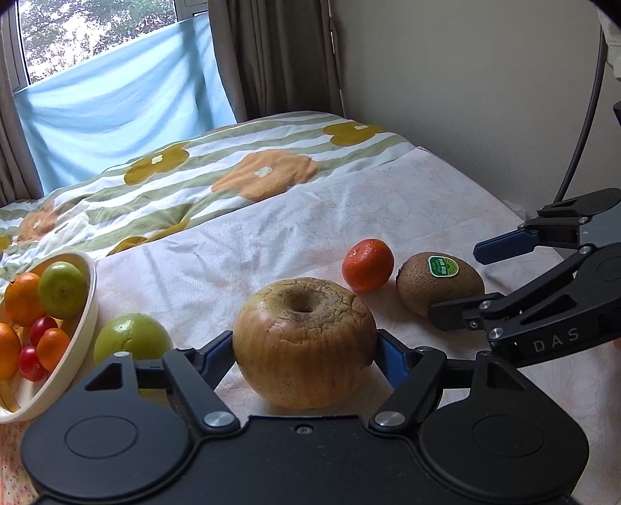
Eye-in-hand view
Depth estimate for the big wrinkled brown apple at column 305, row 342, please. ~114 mm
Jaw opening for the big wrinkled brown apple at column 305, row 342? ~65 mm
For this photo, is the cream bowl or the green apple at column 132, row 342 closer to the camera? the green apple
